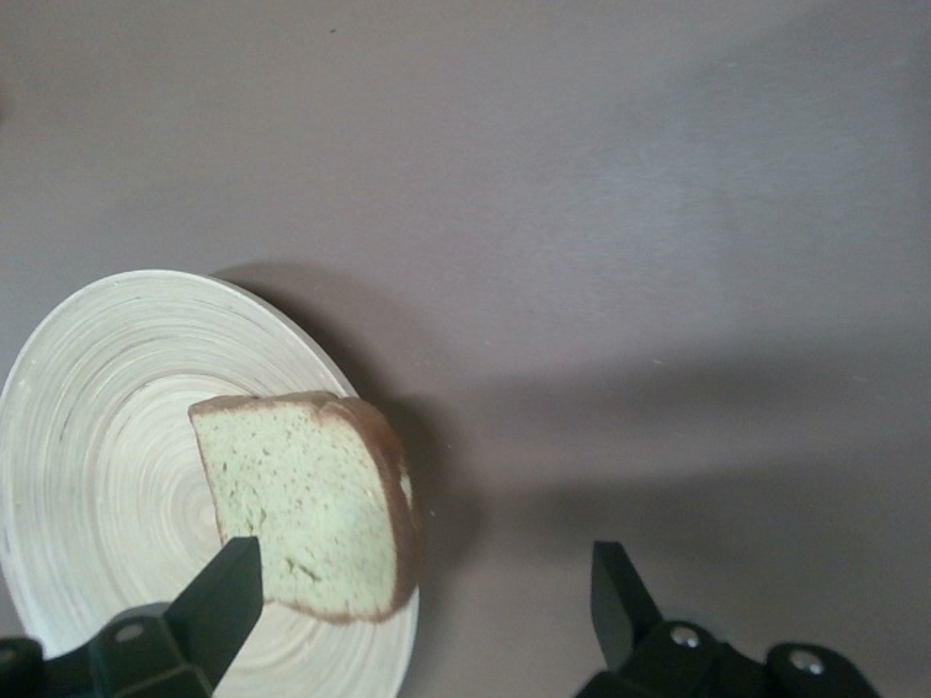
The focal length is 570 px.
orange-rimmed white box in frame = No.
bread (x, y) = (307, 502)
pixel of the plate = (102, 438)
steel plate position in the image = No steel plate in this image.
